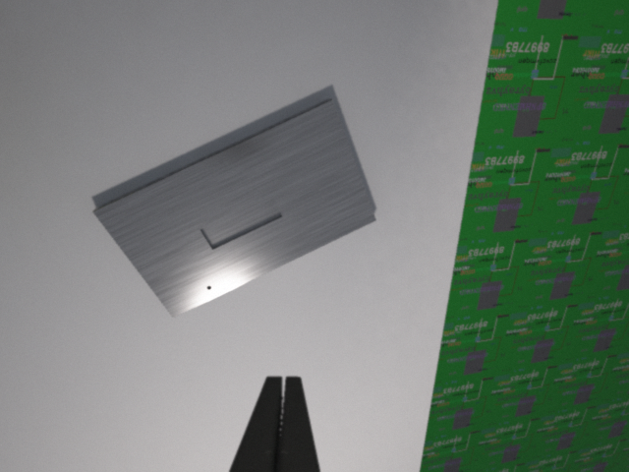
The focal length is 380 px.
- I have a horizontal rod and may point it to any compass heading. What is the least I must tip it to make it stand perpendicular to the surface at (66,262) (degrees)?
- roughly 90 degrees
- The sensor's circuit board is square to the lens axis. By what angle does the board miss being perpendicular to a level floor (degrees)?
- roughly 63 degrees
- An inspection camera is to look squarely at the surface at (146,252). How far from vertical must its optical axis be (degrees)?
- roughly 0 degrees
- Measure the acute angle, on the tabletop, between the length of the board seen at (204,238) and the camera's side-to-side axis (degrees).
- roughly 23 degrees
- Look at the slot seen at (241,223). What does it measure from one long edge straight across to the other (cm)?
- roughly 2.1 centimeters
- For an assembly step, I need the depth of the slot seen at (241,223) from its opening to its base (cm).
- roughly 0.4 centimeters
